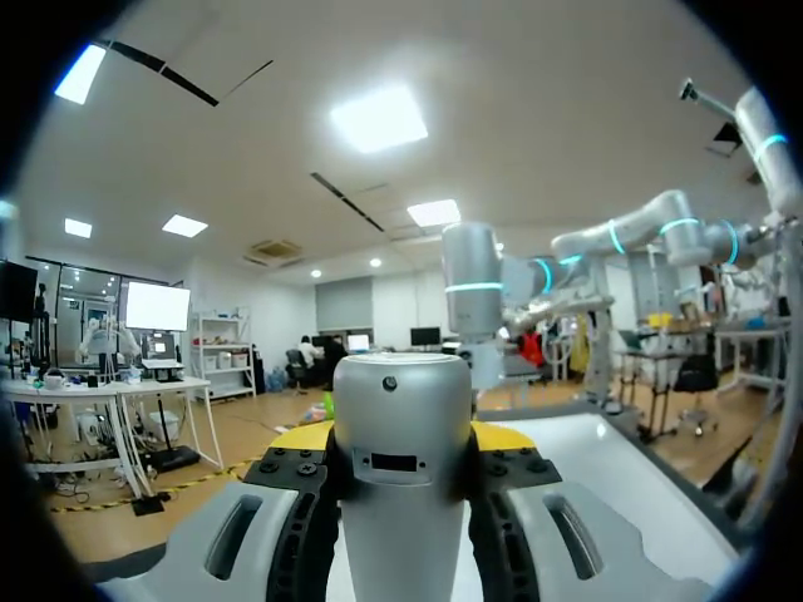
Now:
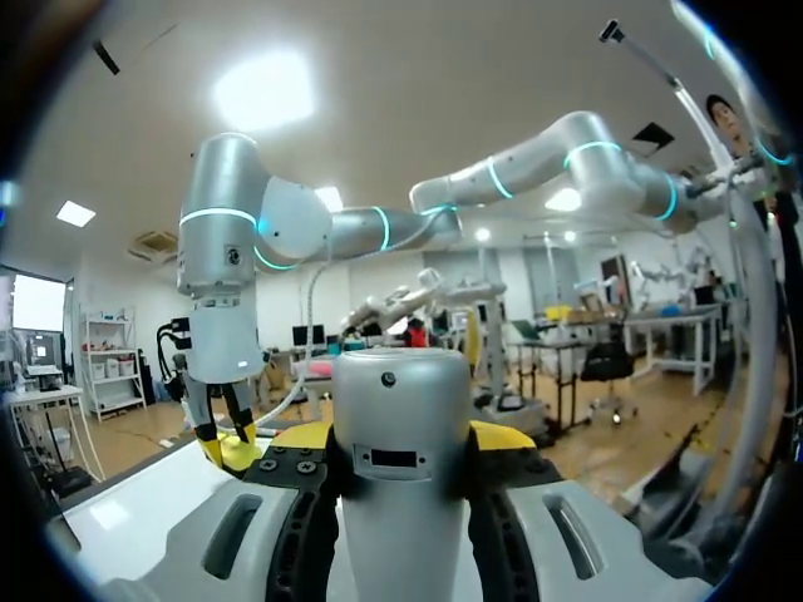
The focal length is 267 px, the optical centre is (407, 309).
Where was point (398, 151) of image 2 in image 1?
[509, 166]
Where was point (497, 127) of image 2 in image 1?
[595, 139]
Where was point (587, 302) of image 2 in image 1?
[686, 311]
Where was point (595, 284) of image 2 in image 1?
[693, 290]
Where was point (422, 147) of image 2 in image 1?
[530, 161]
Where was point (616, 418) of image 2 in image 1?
[698, 430]
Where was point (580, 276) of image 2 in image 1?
[680, 282]
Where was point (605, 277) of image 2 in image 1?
[703, 283]
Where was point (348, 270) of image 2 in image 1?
hidden
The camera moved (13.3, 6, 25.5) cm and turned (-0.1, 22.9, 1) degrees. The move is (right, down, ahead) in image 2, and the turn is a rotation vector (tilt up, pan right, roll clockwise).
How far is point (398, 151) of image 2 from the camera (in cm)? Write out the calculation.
In image 1: (509, 166)
Lens distortion: too large to triangulate
Depth ≈ 227.7 cm
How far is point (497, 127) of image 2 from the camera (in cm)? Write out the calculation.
In image 1: (595, 139)
Lens distortion: too large to triangulate
Depth ≈ 192.9 cm
